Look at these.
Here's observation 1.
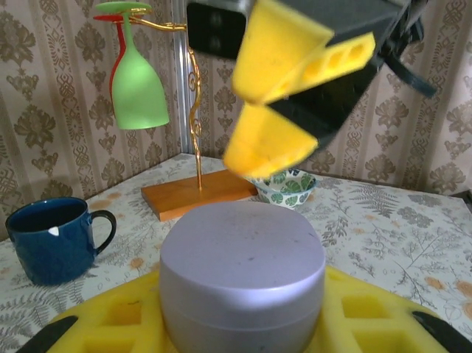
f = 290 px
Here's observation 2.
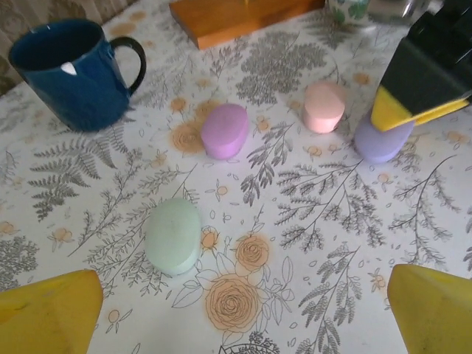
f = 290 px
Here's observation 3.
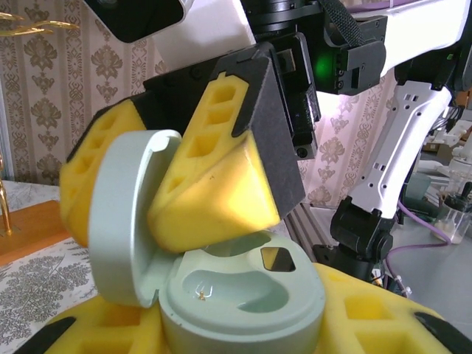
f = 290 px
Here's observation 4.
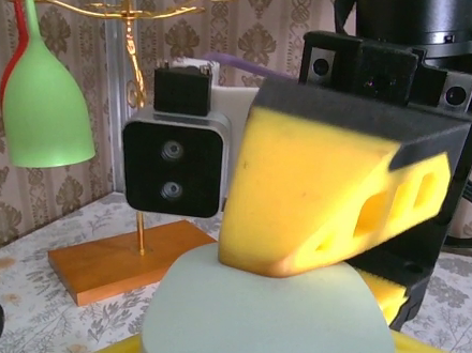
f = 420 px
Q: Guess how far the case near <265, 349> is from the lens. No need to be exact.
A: Depth: 2 in.
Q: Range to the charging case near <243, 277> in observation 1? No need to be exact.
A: 2 in.
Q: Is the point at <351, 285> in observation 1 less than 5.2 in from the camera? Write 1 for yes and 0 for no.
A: 1
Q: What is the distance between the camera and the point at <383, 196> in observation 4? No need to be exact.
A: Roughly 3 in.
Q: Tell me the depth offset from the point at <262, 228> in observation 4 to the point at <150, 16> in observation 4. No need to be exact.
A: The point at <150, 16> in observation 4 sits 16 in further back.
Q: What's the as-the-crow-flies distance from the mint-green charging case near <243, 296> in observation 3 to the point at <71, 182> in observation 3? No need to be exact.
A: Approximately 3 in.
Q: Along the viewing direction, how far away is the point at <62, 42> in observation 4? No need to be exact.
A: 27 in or so.
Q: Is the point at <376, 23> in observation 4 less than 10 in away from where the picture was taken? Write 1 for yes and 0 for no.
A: 1
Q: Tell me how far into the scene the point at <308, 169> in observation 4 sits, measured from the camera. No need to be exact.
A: Depth: 3 in.
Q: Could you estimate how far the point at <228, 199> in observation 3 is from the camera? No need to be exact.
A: It's roughly 3 in from the lens.
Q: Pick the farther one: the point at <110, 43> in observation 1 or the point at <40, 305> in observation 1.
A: Farther: the point at <110, 43> in observation 1
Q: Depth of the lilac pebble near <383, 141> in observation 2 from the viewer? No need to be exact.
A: 10 in.
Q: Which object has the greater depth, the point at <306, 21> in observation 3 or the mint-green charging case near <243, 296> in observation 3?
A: I'd go with the point at <306, 21> in observation 3.
